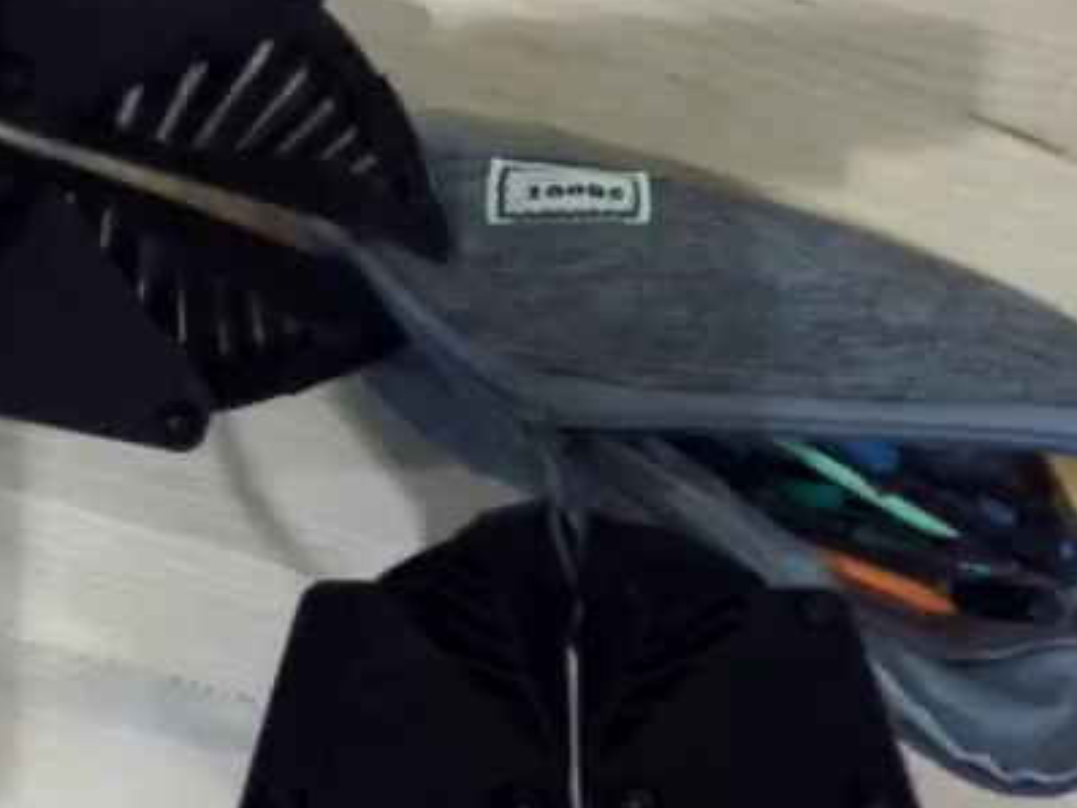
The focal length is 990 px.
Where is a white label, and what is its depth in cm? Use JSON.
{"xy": [541, 191], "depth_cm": 22.3}
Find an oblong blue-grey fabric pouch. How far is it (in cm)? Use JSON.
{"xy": [649, 310], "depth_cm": 21.4}
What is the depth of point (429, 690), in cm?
14.9
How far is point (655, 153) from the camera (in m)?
0.266
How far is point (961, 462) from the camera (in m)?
0.260
